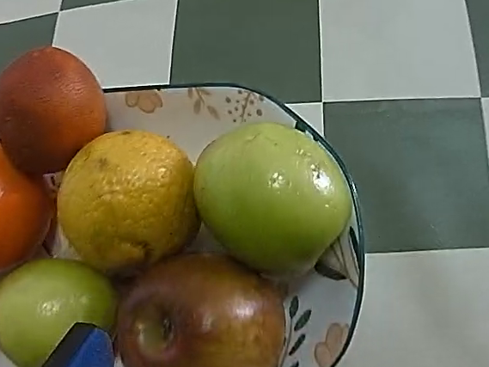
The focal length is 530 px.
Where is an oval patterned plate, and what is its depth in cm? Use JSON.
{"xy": [319, 299], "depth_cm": 21.5}
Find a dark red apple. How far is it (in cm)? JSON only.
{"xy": [199, 322], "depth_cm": 17.1}
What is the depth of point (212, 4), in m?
0.275
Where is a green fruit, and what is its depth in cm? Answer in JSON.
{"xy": [271, 194], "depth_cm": 18.2}
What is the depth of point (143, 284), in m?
0.182
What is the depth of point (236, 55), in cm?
26.5
